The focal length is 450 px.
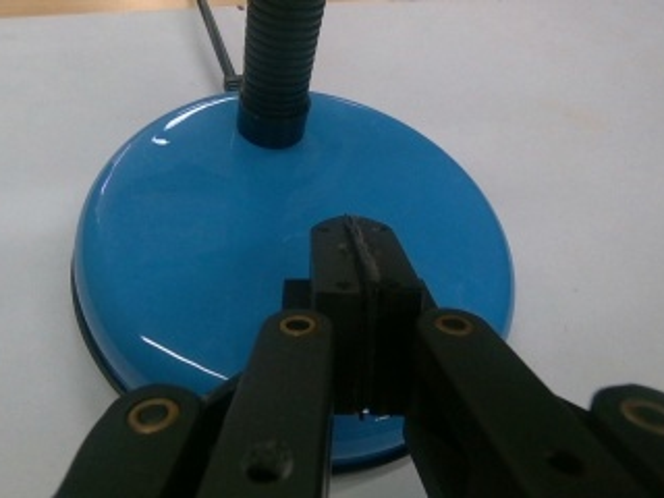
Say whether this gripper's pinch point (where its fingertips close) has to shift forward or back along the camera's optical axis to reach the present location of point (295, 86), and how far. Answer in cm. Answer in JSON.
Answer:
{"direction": "forward", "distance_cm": 3.0}

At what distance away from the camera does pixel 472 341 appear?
70 mm

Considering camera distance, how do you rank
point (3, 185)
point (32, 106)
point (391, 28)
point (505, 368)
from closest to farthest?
point (505, 368) → point (3, 185) → point (32, 106) → point (391, 28)

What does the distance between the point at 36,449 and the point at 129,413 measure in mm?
76

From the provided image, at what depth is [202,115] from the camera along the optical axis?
157mm

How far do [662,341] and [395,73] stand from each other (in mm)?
174

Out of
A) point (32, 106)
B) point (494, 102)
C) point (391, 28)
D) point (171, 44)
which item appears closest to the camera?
point (32, 106)

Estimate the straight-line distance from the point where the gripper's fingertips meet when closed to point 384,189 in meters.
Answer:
0.046

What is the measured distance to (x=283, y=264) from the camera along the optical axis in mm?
125

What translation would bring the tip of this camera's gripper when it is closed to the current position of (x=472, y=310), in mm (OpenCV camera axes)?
(37, 15, 18)

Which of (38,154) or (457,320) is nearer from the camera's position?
(457,320)

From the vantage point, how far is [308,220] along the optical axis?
136mm

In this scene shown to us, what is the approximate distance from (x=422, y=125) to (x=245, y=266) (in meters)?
0.139

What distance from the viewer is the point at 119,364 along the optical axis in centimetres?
11.0

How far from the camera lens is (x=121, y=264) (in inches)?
4.59

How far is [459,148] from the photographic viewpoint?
220 millimetres

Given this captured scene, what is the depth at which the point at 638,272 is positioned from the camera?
19.2 cm

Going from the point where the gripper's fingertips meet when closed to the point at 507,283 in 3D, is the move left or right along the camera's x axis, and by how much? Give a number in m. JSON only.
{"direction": "right", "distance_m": 0.051}

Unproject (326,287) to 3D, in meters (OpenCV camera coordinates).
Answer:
(-0.001, 0.007, 0.081)

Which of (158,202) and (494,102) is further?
(494,102)

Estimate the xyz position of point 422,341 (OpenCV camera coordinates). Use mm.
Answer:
(14, 15, 72)

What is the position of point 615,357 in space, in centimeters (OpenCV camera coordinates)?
(9.8, 3.8, 16.2)

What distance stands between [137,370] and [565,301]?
15.0 centimetres

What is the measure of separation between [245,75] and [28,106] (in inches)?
4.15

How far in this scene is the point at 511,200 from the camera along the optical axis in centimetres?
20.4

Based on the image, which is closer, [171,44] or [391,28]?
[171,44]

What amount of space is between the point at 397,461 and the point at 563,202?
0.147 m
